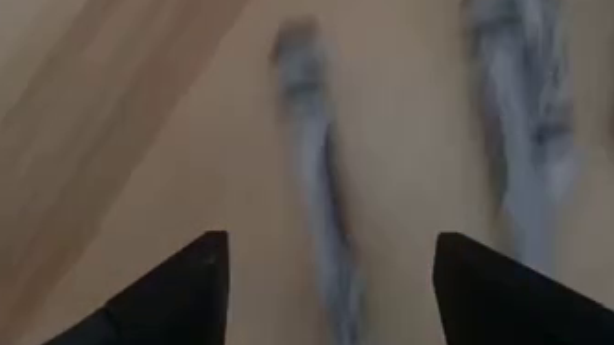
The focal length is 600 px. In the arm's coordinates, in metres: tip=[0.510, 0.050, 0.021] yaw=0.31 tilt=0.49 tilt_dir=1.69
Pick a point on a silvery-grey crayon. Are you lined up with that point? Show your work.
Silvery-grey crayon: at (325, 264)
Where the gripper would land: (325, 259)
Gap right in the picture ≈ 0.000 m
Gap up in the picture ≈ -0.001 m
Picture right, in the arm's axes = (cos(yaw), sin(yaw)) = (cos(0.31), sin(0.31)) = (0.952, 0.305)
Picture up, in the arm's axes = (-sin(yaw), cos(yaw)) = (-0.305, 0.952)
Move = gap right × picture right + gap up × picture up = 0.000 × (0.952, 0.305) + (-0.001) × (-0.305, 0.952) = (0.000, -0.001) m
Goal = tip + move = (0.510, 0.050) + (0.000, -0.001) = (0.510, 0.049) m
Length of the move = √(0.000² + (-0.001)²) = 0.001 m
Lined up (within 0.02 m)? 0.001 < 0.02, so yes
